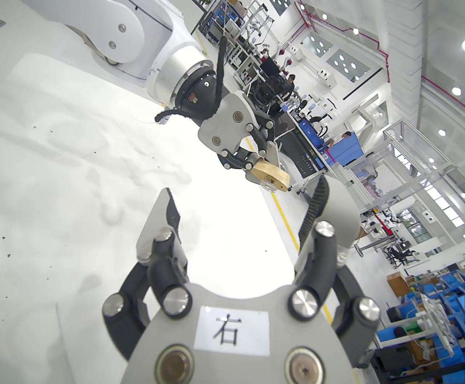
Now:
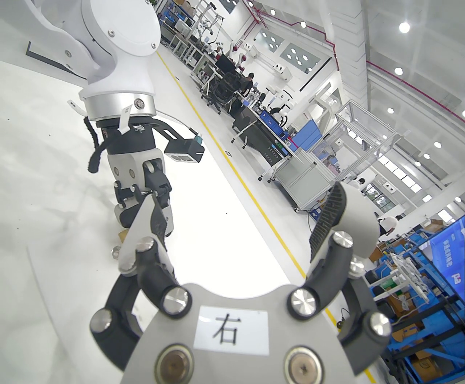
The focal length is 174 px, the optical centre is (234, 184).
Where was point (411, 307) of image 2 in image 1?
[433, 358]
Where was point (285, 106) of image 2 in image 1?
[327, 116]
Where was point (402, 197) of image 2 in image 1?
[440, 229]
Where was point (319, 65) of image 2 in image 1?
[368, 75]
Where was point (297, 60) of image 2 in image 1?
[344, 68]
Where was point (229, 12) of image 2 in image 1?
[279, 14]
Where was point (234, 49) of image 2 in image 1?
[280, 53]
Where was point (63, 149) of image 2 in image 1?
[107, 170]
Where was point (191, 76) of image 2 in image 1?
[234, 76]
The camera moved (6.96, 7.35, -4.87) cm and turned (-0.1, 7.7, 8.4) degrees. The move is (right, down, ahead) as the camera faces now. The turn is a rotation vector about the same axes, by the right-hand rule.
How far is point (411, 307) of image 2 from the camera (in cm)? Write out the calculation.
Match in image 1: (433, 358)
Lens distortion: too large to triangulate
Estimated depth: about 191.1 cm
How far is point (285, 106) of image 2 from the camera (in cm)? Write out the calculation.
Match in image 1: (327, 116)
Lens distortion: small
Without the rotation = (327, 116) rotated by (0.1, -7.7, -8.4) degrees = (289, 109)
Parallax in x = 289 - 285 = 4 px, too small to triangulate
Estimated depth: about 410.1 cm
